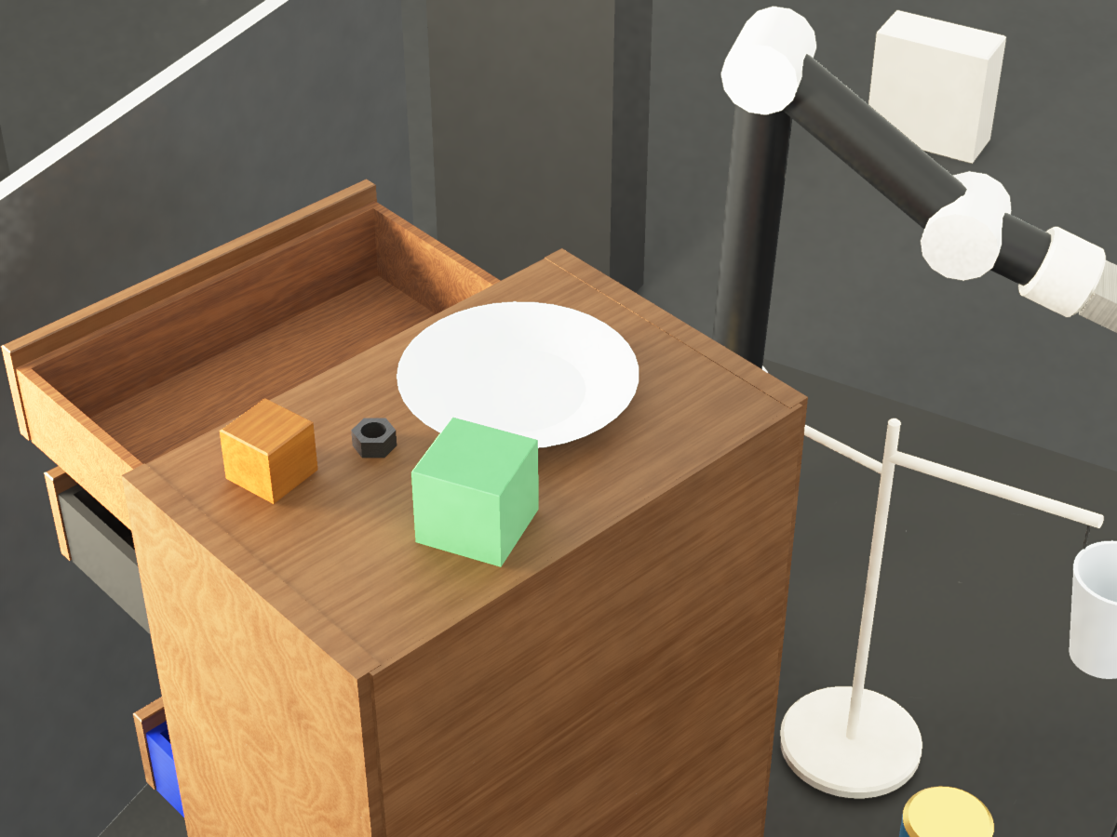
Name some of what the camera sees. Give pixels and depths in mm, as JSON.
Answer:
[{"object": "plate", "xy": [519, 371], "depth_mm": 1362}, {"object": "cube", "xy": [476, 491], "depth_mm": 1181}]

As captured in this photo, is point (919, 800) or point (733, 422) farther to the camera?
point (919, 800)

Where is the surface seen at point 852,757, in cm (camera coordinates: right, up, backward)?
(26.8, -30.9, -178.6)

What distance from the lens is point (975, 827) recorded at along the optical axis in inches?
63.03

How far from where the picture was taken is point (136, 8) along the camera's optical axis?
457.9cm

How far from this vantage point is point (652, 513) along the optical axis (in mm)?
1270

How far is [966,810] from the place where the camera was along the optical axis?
161.5cm

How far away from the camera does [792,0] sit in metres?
4.611

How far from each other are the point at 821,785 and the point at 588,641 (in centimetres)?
55.4

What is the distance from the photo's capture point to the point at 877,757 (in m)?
1.786

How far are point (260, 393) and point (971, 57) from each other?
106.32 inches

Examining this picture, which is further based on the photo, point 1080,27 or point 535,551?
point 1080,27

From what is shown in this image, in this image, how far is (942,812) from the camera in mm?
1613

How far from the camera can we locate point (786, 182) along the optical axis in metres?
3.983

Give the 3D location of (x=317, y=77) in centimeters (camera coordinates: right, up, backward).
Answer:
(-26.5, 37.6, -215.8)

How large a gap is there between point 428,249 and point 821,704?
1.970 ft

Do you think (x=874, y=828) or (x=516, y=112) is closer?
(x=874, y=828)

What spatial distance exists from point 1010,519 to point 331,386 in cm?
95.5
